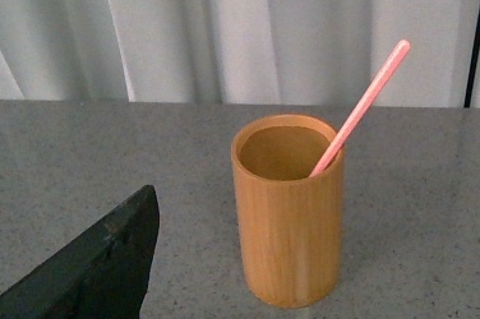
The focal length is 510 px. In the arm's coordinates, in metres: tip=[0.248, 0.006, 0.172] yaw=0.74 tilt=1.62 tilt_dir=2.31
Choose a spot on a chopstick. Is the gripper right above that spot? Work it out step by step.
Chopstick: pixel (361, 106)
Where the gripper would land: below the image
Error right in the image: about 0.018 m
Error up in the image: about 0.214 m
Image right, in the arm's axes = (cos(yaw), sin(yaw)) = (cos(0.74), sin(0.74)) = (0.738, 0.674)
Image up, in the arm's axes = (-sin(yaw), cos(yaw)) = (-0.674, 0.738)
Move = error right * image right + error up * image up = 0.018 * (0.738, 0.674) + 0.214 * (-0.674, 0.738) = (-0.131, 0.170) m
Goal = tip + move = (0.248, 0.006) + (-0.131, 0.170) = (0.117, 0.176) m
Length of the move = sqrt((-0.131)^2 + 0.170^2) = 0.215 m
Lined up (within 0.02 m)? 0.215 >= 0.02, so no
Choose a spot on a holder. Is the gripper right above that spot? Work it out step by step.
Holder: pixel (287, 212)
Where the gripper would land: below the image
Error right in the image: about -0.032 m
Error up in the image: about 0.183 m
Image right, in the arm's axes = (cos(yaw), sin(yaw)) = (cos(0.74), sin(0.74)) = (0.738, 0.674)
Image up, in the arm's axes = (-sin(yaw), cos(yaw)) = (-0.674, 0.738)
Move = error right * image right + error up * image up = -0.032 * (0.738, 0.674) + 0.183 * (-0.674, 0.738) = (-0.147, 0.113) m
Goal = tip + move = (0.248, 0.006) + (-0.147, 0.113) = (0.101, 0.119) m
Length of the move = sqrt((-0.147)^2 + 0.113^2) = 0.185 m
Lined up (within 0.02 m)? 0.185 >= 0.02, so no
